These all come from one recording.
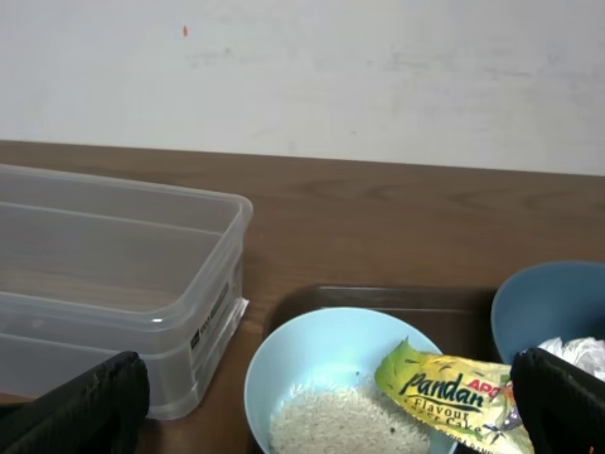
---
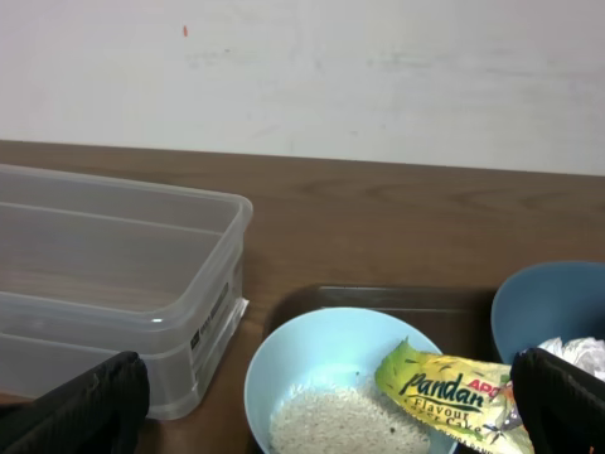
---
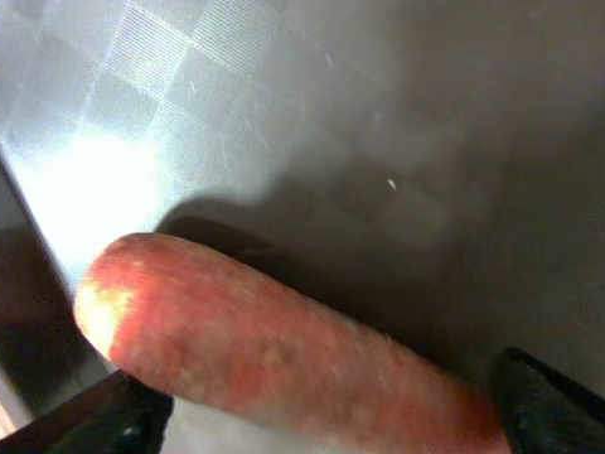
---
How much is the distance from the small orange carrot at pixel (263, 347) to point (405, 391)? Straight line: 3.0 centimetres.
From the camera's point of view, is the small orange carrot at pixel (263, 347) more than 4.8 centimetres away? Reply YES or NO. YES
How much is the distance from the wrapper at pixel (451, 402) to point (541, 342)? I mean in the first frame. Best guess: 15.2 centimetres.
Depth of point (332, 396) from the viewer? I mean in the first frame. Roughly 26.2 centimetres.
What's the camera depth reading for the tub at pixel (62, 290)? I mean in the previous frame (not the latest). 36.2 centimetres, roughly.
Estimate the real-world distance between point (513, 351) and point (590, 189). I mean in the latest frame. The distance is about 3.9 centimetres.
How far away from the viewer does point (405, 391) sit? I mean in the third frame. 8.1 centimetres, roughly.
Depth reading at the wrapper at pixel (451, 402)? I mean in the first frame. The camera is 20.1 centimetres from the wrapper at pixel (451, 402).
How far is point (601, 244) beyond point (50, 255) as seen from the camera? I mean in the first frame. Estimated 5.9 centimetres.
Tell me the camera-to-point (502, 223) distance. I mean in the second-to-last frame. Depth: 47.0 centimetres.
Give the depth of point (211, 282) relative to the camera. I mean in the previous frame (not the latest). Close to 22.9 centimetres.
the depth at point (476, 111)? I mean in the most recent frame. Approximately 7.8 centimetres.
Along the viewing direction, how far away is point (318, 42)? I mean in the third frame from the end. About 53.4 centimetres.
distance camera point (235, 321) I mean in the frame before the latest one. Maybe 31.5 centimetres.
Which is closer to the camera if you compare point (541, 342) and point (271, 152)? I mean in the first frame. The nearer one is point (541, 342).
